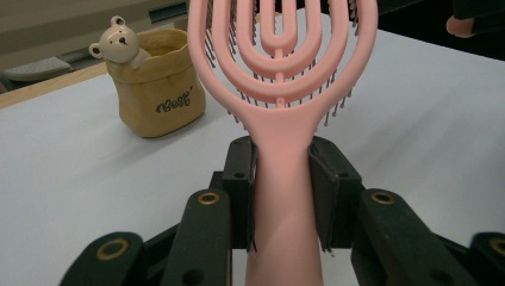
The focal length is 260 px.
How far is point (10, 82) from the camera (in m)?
1.520
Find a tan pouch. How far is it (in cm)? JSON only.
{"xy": [160, 91], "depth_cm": 22.2}
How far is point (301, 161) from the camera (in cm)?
8.3
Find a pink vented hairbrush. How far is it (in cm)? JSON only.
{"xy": [292, 86], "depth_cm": 8.6}
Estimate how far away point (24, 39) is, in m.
1.076
